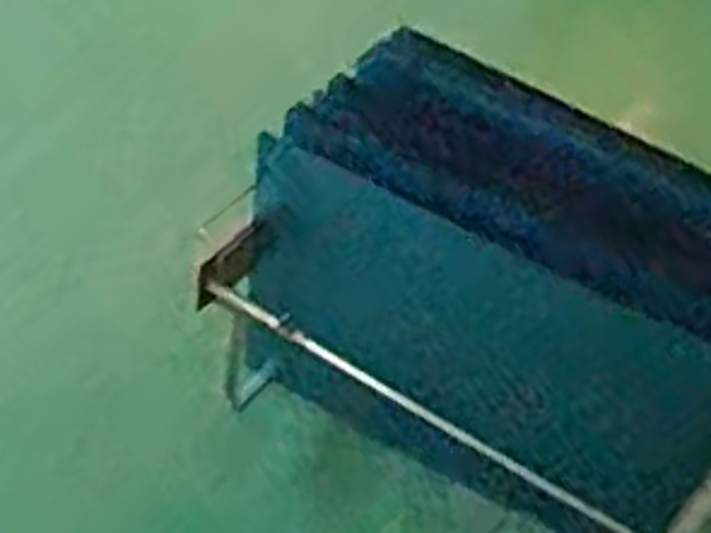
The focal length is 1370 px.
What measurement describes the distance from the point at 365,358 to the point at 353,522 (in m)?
0.221

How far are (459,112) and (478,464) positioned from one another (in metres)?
0.468

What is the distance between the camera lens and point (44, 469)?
6.230 ft

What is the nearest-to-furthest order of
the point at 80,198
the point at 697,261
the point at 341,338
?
the point at 697,261, the point at 341,338, the point at 80,198

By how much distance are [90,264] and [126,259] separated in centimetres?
6.1

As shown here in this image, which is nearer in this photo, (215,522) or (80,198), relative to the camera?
(215,522)

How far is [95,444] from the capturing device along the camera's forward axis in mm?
1917

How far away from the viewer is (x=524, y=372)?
177.1cm

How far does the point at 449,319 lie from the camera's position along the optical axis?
182.8cm

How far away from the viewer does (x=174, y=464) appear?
1.886 m

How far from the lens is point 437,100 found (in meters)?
1.847

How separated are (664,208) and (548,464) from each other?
351 mm

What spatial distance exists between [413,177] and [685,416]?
474 mm

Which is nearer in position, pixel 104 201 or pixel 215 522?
pixel 215 522

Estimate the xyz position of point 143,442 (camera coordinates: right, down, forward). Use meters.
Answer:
(-0.298, 0.247, 1.914)

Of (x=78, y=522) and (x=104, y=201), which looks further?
(x=104, y=201)

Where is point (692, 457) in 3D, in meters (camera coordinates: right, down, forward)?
(0.399, 0.226, 1.648)

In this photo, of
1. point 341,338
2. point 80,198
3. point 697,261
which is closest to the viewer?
point 697,261

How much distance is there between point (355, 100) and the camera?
6.102 ft

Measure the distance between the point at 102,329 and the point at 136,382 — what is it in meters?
0.111

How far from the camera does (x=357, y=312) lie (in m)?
1.870

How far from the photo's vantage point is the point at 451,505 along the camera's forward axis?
1825mm

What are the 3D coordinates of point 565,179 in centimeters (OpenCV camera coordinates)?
(27.1, -11.2, 179.8)
